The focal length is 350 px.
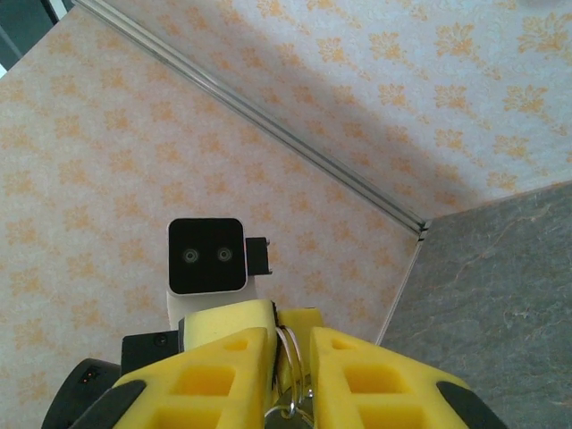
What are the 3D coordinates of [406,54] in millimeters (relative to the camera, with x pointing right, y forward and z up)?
(166, 494, 224)

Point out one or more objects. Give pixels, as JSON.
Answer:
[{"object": "keyring", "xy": [291, 354]}]

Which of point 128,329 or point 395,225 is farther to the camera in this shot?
point 395,225

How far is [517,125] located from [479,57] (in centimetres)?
12.4

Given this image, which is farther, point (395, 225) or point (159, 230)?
point (395, 225)

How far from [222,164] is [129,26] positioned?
0.36 meters

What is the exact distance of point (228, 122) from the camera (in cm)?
80.6

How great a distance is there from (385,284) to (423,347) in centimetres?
25.3

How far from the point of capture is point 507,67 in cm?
43.4

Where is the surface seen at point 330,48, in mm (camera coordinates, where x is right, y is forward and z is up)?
(65, 555, 260)

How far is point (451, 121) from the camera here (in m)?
0.56

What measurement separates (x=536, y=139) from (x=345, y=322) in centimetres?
52.0

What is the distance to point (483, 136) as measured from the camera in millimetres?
549

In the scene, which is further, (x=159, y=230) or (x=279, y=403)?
(x=159, y=230)

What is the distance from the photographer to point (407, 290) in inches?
29.02

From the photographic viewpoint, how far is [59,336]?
640mm

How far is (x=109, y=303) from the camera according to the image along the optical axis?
26.49 inches

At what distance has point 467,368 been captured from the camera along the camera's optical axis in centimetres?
49.3
